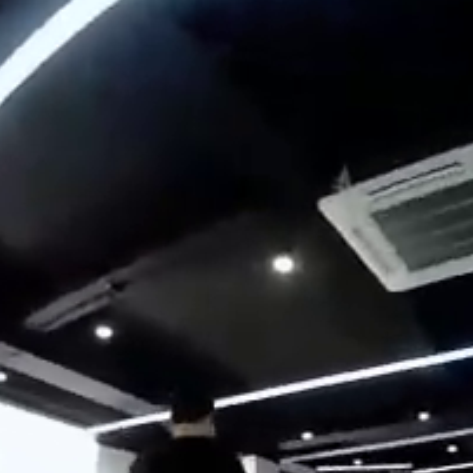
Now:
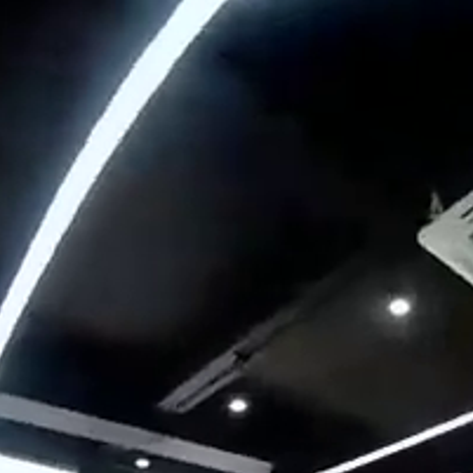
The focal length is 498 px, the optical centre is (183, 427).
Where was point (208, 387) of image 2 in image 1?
[76, 309]
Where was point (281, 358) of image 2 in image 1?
[154, 293]
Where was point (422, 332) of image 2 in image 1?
[301, 293]
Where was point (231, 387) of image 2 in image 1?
[99, 313]
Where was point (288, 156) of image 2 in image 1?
[210, 101]
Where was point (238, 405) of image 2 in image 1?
[104, 332]
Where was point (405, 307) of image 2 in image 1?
[290, 266]
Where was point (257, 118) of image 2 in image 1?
[191, 60]
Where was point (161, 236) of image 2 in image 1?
[63, 154]
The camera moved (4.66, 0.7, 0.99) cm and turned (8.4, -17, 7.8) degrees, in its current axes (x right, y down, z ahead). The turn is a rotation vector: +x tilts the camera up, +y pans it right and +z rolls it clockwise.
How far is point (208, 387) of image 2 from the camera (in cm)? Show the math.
Match in image 1: (76, 309)
Lens distortion: small
Without the rotation = (76, 309) rotated by (-8.4, 17, -7.8) degrees = (216, 391)
Shift in x = 216 - 208 = 8 px, too small to triangulate
Depth ≈ 382.7 cm
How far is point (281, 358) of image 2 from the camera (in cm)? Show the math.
Match in image 1: (154, 293)
Lens distortion: small
Without the rotation = (154, 293) rotated by (-8.4, 17, -7.8) degrees = (289, 362)
Shift in x = 289 - 281 = 8 px, too small to triangulate
Depth ≈ 350.3 cm
